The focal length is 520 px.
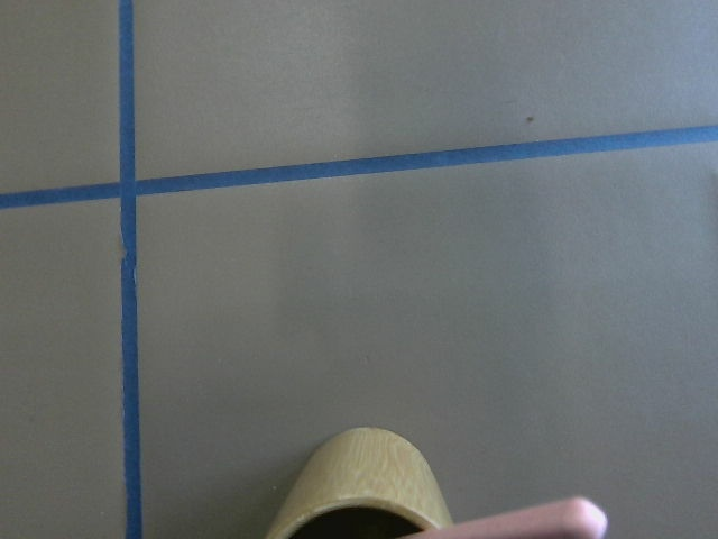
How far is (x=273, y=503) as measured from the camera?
12.02 inches

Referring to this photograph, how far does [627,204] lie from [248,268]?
23.9cm

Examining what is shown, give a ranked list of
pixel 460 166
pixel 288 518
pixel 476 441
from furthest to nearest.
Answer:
1. pixel 460 166
2. pixel 476 441
3. pixel 288 518

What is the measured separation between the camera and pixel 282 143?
33.5 cm

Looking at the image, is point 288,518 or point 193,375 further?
point 193,375

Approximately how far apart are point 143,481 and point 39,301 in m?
0.13

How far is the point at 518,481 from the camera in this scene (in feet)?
0.99

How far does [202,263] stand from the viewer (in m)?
0.33

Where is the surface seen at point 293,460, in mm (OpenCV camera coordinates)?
(-40, 115, 308)

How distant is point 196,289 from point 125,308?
0.153 feet

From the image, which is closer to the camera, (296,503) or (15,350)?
(296,503)

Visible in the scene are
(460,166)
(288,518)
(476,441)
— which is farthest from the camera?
(460,166)

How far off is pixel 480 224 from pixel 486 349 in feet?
0.25

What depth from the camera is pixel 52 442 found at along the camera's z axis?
315mm

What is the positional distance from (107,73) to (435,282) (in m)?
0.26

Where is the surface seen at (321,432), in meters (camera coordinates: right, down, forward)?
(-0.023, 0.099, 0.310)

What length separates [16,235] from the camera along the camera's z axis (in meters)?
0.33

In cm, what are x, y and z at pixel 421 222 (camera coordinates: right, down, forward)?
(3.8, -2.8, 32.5)

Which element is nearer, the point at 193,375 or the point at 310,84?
the point at 193,375

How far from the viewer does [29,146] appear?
341 mm

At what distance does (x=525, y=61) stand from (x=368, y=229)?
0.15m

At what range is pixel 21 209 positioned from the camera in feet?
1.10

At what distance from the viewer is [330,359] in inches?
12.42
